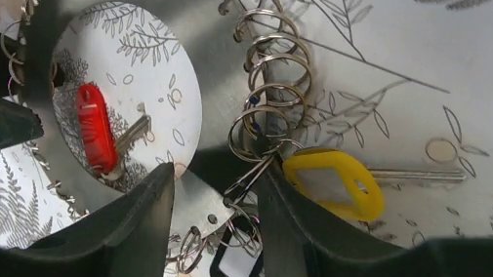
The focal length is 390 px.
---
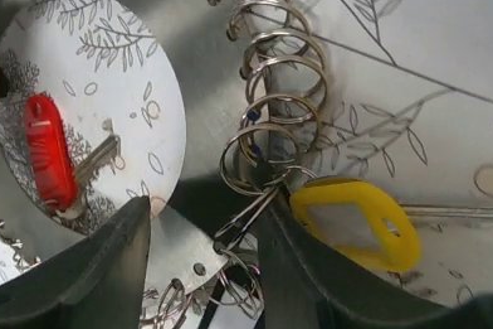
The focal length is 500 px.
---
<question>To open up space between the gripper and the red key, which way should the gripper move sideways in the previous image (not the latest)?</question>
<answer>Right</answer>
